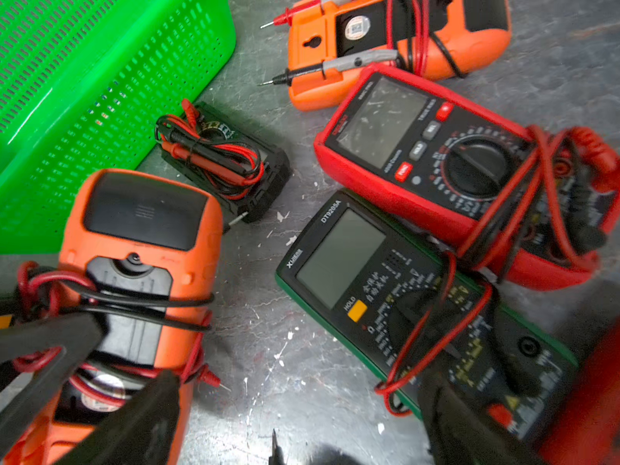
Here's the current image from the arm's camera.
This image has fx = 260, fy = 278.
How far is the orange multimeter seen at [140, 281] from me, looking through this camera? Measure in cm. 13.4 centimeters
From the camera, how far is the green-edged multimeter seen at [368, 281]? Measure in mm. 173 millimeters
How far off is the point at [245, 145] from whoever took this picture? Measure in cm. 20.9 centimeters
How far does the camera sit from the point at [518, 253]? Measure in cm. 13.9 centimeters
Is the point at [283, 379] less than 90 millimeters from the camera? No
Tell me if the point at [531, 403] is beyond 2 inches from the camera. Yes
